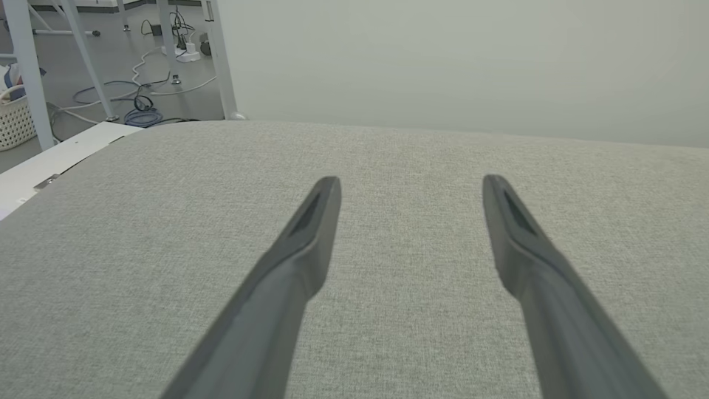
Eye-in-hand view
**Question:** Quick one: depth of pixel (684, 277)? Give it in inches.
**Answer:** Approx. 9.7in

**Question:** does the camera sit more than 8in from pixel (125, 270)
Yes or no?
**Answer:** Yes

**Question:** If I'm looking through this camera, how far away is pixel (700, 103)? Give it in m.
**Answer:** Approx. 0.573m

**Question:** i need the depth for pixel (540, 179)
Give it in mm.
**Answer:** Approx. 347mm

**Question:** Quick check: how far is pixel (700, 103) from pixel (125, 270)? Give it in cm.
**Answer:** Approx. 88.7cm

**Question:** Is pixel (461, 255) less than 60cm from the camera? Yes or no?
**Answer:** Yes

